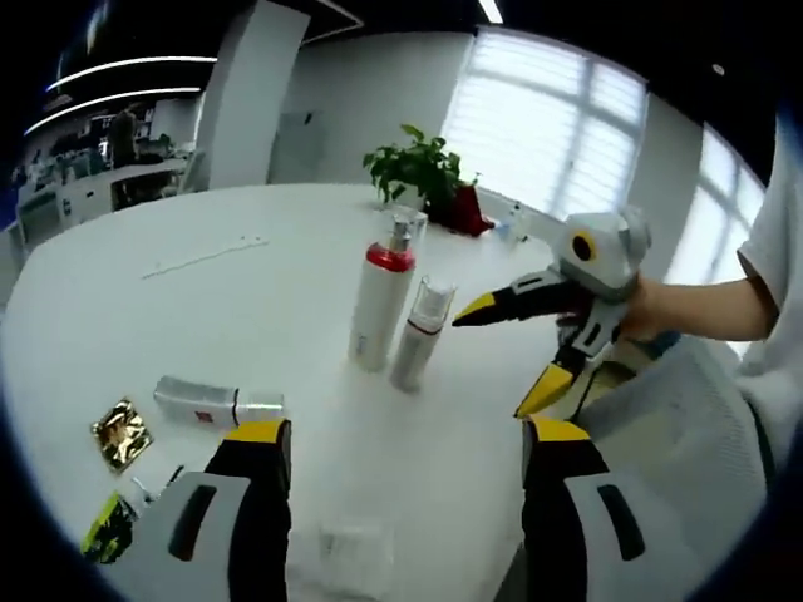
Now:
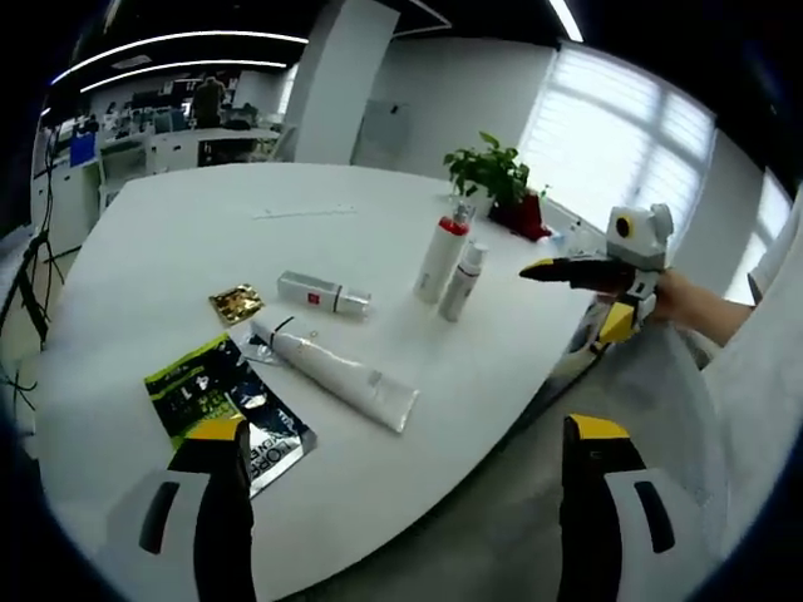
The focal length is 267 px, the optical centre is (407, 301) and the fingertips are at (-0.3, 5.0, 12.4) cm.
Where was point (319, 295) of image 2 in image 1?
[209, 411]
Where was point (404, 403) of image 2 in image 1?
[379, 560]
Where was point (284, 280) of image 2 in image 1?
[160, 394]
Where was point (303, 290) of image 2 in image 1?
[187, 407]
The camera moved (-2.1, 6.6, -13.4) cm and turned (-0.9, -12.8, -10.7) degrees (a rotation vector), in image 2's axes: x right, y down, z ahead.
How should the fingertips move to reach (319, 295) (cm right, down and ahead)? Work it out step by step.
Same point in image 1: (209, 411)
Lens distortion: too large to triangulate
Estimated depth ≈ 32.3 cm
Right of the camera ≈ -11.1 cm
Down from the camera ≈ -0.8 cm
From the fingertips = (right, down, depth) − fingertips = (-11.1, -0.8, 32.3) − (-0.3, 5.0, 12.4) = (-10.8, -5.8, 19.9) cm
Between the fingers? no
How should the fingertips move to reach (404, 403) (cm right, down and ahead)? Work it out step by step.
Same point in image 1: (379, 560)
Lens distortion: too large to triangulate
Estimated depth ≈ 25.5 cm
Right of the camera ≈ -0.3 cm
Down from the camera ≈ 10.2 cm
From the fingertips = (right, down, depth) − fingertips = (-0.3, 10.2, 25.5) − (-0.3, 5.0, 12.4) = (0.0, 5.2, 13.1) cm
Between the fingers? no
